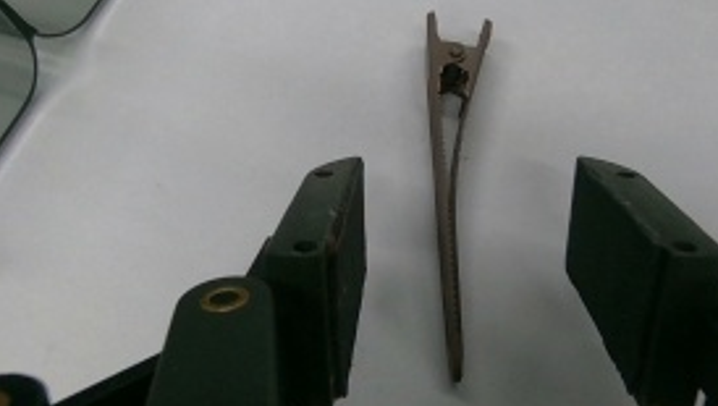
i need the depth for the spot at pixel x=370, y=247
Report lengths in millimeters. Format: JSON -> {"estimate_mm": 121}
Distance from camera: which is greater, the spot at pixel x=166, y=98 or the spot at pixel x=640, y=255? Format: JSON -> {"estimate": "spot at pixel x=166, y=98"}
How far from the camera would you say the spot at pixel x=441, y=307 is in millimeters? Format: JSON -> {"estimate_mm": 114}
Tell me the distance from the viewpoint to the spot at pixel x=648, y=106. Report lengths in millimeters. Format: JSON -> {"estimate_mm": 124}
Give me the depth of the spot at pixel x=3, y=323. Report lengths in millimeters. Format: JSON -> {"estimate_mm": 125}
